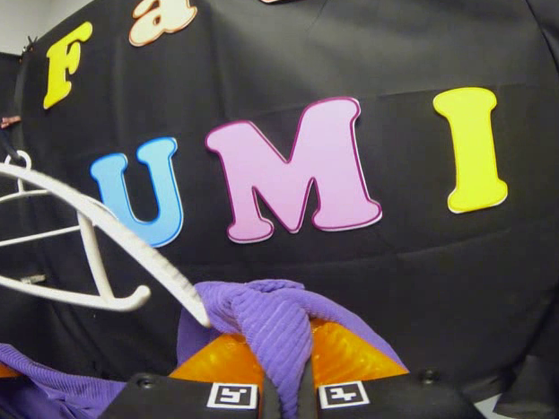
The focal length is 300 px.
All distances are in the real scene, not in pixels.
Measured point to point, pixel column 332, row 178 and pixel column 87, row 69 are 31.3 inches apart.
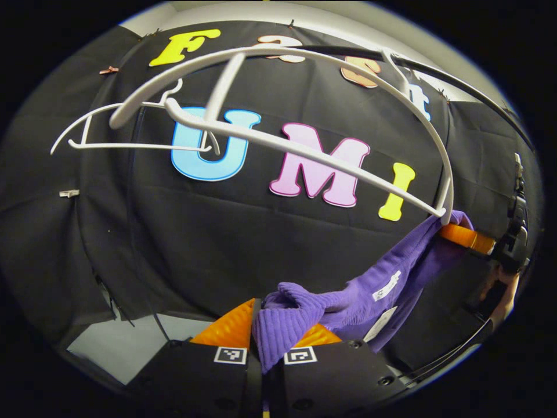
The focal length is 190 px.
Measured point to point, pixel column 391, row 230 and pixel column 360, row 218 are 7.6 inches apart.
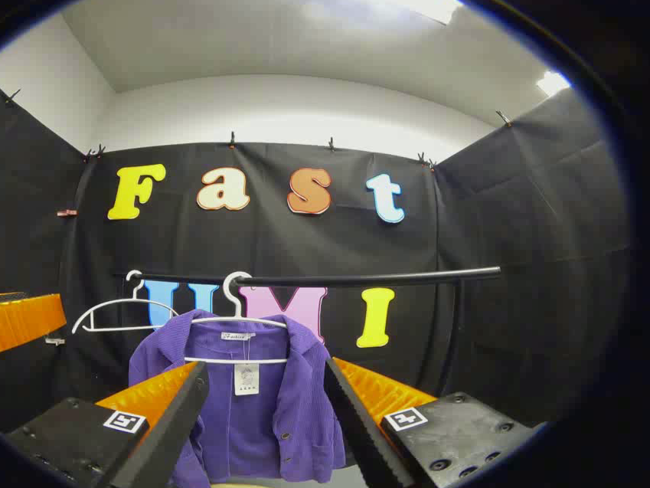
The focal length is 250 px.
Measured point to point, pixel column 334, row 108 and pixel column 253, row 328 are 67.6 inches apart.
